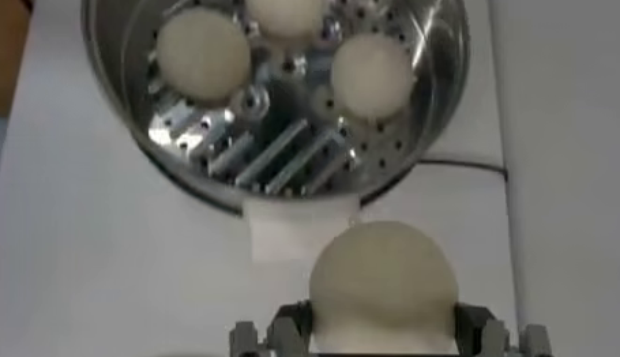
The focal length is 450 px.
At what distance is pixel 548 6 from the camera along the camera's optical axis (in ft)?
1.73

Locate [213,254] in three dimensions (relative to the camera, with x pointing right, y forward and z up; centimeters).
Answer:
(-10.6, 51.2, -8.4)

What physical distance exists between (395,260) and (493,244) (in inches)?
14.45

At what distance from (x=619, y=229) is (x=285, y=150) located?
31.7cm

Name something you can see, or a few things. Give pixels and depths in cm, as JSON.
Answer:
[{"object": "basket", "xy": [281, 128], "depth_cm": 41.8}, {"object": "steel steamer", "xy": [451, 37], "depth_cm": 39.7}]

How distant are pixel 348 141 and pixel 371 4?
148mm

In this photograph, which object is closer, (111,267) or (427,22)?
(427,22)

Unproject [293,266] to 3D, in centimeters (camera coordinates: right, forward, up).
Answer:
(-1.8, 51.4, -10.0)

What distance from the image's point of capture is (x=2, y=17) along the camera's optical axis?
4.693 ft

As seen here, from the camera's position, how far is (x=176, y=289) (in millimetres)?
497

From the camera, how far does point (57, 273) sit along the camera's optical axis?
0.49 meters

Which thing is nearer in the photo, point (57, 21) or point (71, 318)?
point (71, 318)

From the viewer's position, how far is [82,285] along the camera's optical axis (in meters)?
0.49

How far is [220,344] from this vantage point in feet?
1.57

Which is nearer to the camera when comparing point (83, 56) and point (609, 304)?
point (609, 304)

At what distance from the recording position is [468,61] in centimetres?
37.6

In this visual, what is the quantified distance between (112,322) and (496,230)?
451 millimetres

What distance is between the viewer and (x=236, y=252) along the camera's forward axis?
51.4cm
